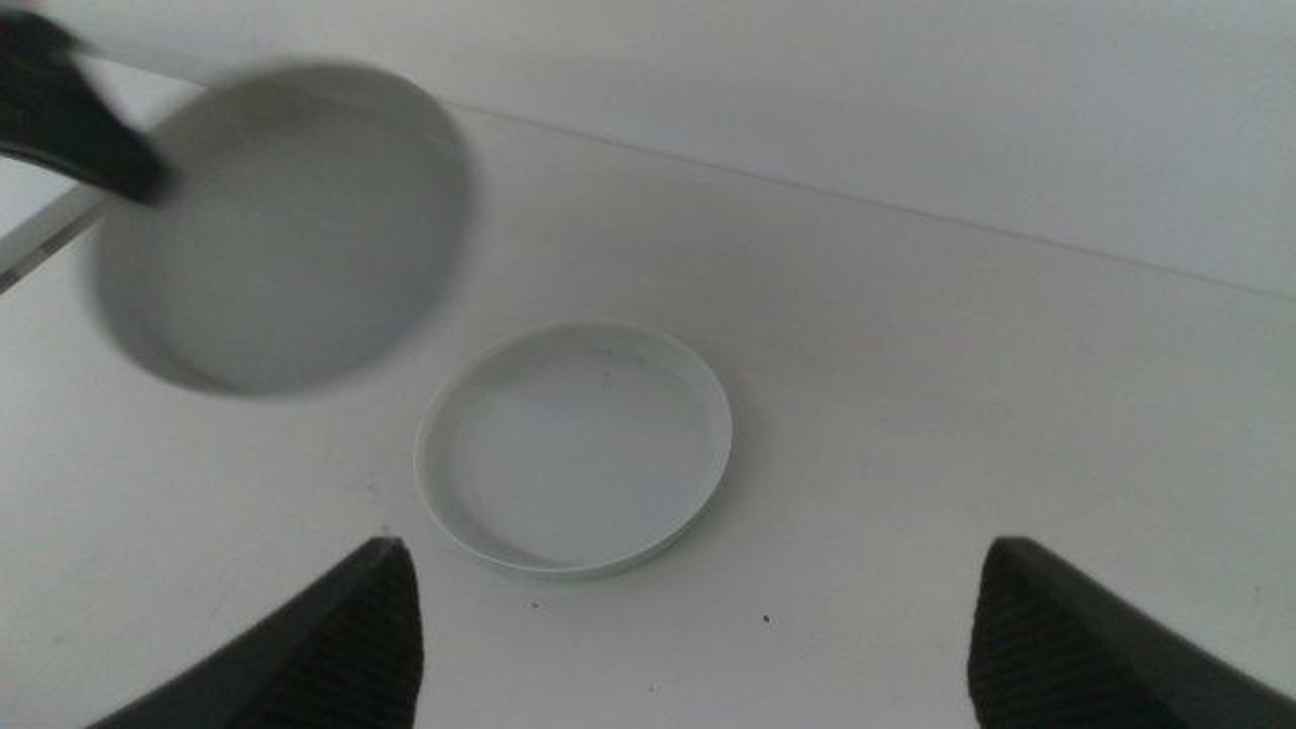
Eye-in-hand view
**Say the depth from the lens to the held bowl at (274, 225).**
Depth: 43 centimeters.

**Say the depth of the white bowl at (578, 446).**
Depth: 55 centimeters.

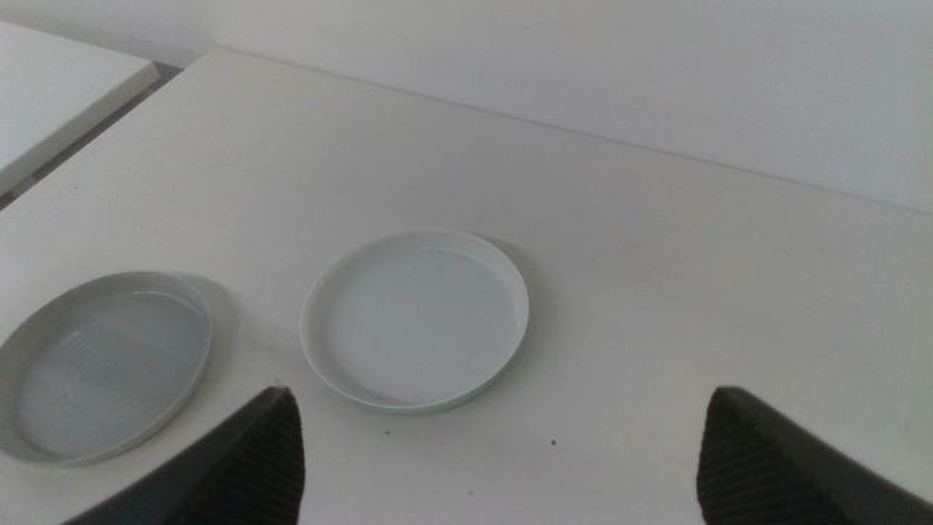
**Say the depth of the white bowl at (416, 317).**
Depth: 56 centimeters.

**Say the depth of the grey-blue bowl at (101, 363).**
Depth: 55 centimeters.

